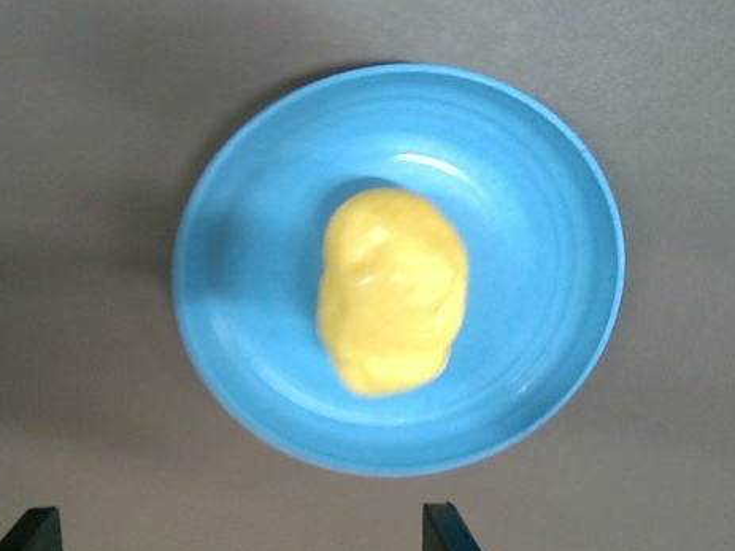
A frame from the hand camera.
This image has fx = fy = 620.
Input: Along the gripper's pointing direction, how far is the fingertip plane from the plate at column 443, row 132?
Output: approx. 11.5 centimeters
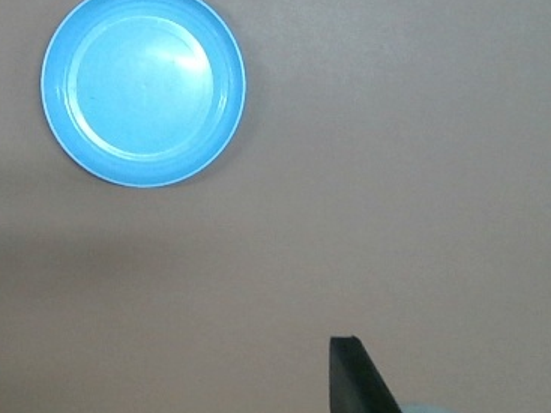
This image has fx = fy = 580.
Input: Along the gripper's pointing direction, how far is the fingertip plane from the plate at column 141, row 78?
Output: approx. 42.4 centimeters
